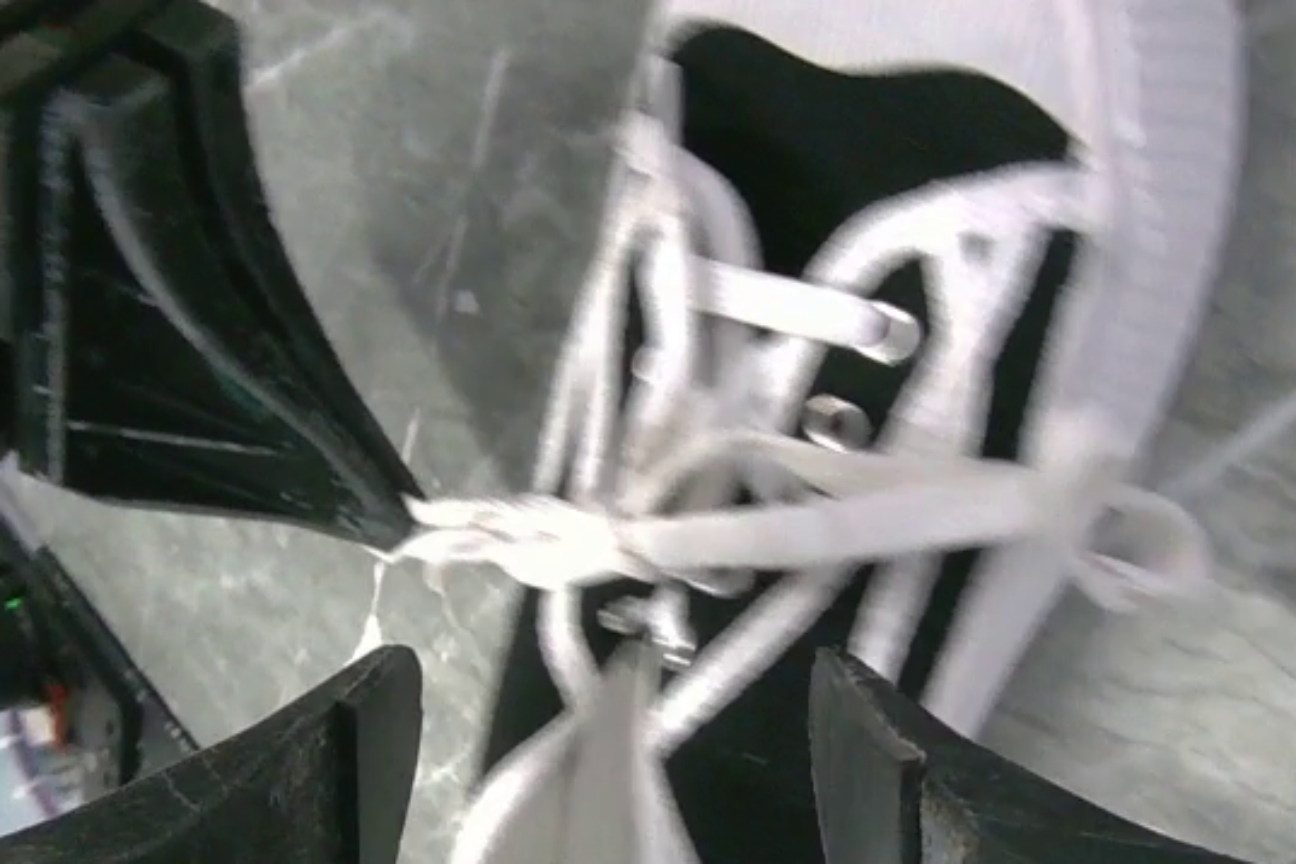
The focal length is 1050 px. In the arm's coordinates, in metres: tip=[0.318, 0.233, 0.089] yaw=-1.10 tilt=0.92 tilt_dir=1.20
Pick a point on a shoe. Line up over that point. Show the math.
Shoe: pixel (901, 273)
Where the gripper would land: (705, 641)
Offset right in the image ≈ 0.021 m
Offset up in the image ≈ 0.056 m
Image right, in the arm's axes = (cos(yaw), sin(yaw)) = (cos(-1.10), sin(-1.10)) = (0.454, -0.891)
Image up, in the arm's axes = (-sin(yaw), cos(yaw)) = (0.891, 0.454)
Move = offset right × image right + offset up × image up = 0.021 × (0.454, -0.891) + 0.056 × (0.891, 0.454) = (0.059, 0.007) m
New position = tip + move = (0.318, 0.233) + (0.059, 0.007) = (0.377, 0.240) m
Length of the move = √(0.059² + 0.007²) = 0.059 m
Lined up to begin with (within 0.02 m)? 0.059 ≥ 0.02, so no
